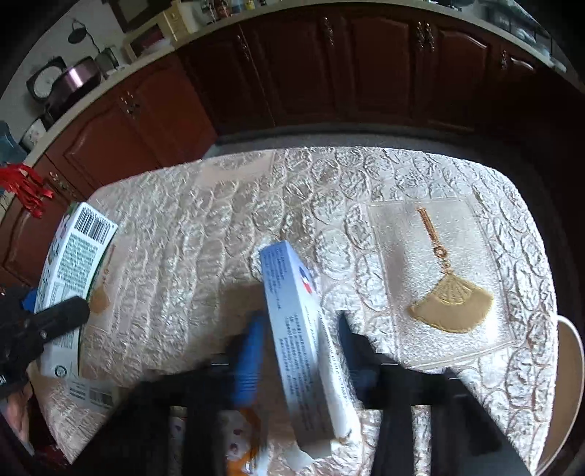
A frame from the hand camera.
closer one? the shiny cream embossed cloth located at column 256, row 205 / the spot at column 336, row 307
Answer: the spot at column 336, row 307
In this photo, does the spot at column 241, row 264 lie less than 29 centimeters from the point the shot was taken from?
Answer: yes
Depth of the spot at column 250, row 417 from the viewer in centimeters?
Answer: 11.6 centimeters
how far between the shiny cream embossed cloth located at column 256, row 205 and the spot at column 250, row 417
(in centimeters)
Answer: 17.2 centimeters
